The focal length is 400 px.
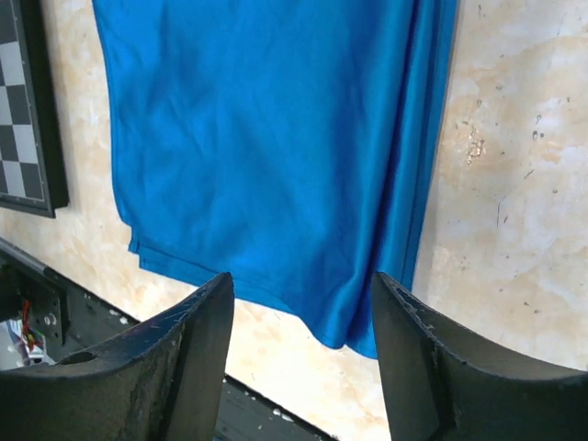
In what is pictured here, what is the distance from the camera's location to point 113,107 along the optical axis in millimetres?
330

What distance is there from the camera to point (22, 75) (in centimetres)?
36.5

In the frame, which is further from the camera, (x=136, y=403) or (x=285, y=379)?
(x=285, y=379)

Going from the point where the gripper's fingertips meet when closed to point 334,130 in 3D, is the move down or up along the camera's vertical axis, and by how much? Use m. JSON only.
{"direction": "up", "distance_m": 0.072}

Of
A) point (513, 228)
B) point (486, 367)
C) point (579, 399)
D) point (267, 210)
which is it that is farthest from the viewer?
point (267, 210)

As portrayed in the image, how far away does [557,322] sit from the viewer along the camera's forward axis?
0.183m

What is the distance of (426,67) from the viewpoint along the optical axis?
188 millimetres

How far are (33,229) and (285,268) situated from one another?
35.1 cm

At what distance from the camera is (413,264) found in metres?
0.214

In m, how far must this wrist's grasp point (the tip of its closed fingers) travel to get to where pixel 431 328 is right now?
0.066

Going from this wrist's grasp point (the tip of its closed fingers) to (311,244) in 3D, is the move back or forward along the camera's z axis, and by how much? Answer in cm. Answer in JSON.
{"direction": "forward", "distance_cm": 9.9}

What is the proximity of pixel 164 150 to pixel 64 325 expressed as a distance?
271mm

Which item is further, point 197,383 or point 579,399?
point 197,383

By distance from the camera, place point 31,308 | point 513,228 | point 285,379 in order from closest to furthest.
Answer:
1. point 513,228
2. point 285,379
3. point 31,308

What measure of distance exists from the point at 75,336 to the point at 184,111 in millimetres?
307

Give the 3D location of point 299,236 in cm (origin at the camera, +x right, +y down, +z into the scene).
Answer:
(0.4, 1.0, 25.3)

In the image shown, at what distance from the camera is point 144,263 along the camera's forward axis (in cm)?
35.0

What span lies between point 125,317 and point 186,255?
0.126 m

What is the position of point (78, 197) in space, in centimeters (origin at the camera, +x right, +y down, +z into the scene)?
(-20.9, -2.2, 39.5)

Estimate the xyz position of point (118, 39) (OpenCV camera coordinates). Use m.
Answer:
(-0.131, -0.136, 0.303)

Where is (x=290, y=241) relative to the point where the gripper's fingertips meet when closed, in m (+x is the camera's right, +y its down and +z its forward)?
(-0.005, -0.008, 0.109)

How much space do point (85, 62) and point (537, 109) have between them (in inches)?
13.63

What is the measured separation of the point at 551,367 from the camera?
0.208 feet

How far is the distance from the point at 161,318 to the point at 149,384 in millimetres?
31

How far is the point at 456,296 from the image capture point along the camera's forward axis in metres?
0.208

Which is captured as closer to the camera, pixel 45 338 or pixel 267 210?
pixel 267 210

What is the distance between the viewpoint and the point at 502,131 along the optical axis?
0.593ft
